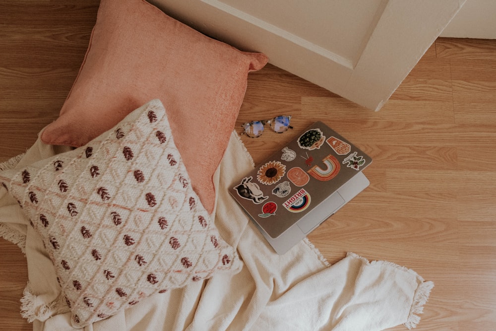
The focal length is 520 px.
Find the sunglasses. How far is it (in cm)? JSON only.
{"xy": [260, 125], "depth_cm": 133.4}
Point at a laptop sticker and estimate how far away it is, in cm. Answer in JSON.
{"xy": [250, 191], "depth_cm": 126.3}
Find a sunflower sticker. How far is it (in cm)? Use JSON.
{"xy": [271, 172], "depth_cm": 128.2}
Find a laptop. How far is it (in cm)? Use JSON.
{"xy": [301, 185], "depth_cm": 126.0}
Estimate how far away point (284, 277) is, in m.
1.238
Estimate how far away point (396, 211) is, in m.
1.285
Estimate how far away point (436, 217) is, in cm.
127.9
